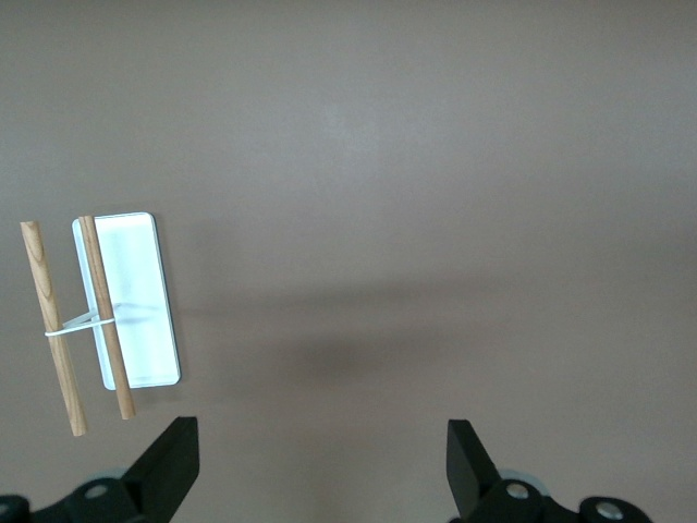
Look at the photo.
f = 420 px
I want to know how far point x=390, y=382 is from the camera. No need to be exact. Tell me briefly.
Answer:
In camera coordinates, point x=390, y=382 has a depth of 0.59 m.
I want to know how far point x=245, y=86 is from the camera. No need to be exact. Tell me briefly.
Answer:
In camera coordinates, point x=245, y=86 has a depth of 0.53 m.
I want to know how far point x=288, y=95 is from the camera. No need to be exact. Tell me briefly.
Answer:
In camera coordinates, point x=288, y=95 has a depth of 0.53 m.
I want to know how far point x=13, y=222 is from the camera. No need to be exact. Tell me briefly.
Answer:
In camera coordinates, point x=13, y=222 has a depth of 0.56 m.
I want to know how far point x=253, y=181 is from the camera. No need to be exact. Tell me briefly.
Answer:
In camera coordinates, point x=253, y=181 has a depth of 0.55 m.
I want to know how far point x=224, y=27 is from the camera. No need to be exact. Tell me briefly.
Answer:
In camera coordinates, point x=224, y=27 has a depth of 0.52 m.
